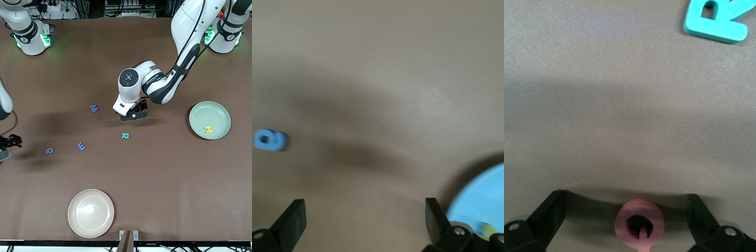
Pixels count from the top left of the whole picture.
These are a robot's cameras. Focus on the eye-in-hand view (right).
Q1. For a straight-on approach to the pink letter at <639, 227>, what lateral and vertical repositioning does the gripper need first? (in centimetres)
A1. Right 1.0 cm, then down 0.7 cm.

